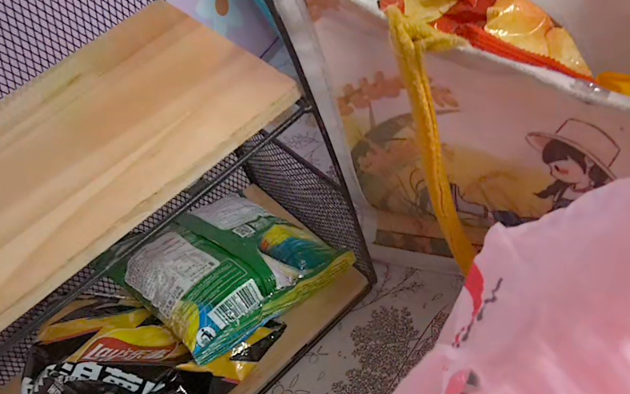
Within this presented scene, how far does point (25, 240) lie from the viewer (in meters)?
0.278

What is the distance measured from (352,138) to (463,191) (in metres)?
0.073

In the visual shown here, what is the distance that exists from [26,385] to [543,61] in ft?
1.110

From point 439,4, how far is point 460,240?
12.4cm

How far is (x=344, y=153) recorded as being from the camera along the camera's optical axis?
0.341 m

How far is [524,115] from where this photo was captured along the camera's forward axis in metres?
0.247

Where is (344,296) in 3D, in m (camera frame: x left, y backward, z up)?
(-0.023, -0.394, -0.070)

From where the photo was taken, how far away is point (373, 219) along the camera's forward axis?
0.412m

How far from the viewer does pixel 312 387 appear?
1.205ft

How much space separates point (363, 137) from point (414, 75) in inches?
4.22

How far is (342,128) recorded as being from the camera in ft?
1.085

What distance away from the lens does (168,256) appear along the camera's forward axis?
15.12 inches

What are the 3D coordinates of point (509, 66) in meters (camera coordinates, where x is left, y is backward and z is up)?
(-0.078, -0.214, 0.047)

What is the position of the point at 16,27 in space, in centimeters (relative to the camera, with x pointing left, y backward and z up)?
(21.7, -48.6, 11.2)

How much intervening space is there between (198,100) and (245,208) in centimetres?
12.8

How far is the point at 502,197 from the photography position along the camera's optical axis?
30.8cm

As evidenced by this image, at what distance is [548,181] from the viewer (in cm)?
28.0

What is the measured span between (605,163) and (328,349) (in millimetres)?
224
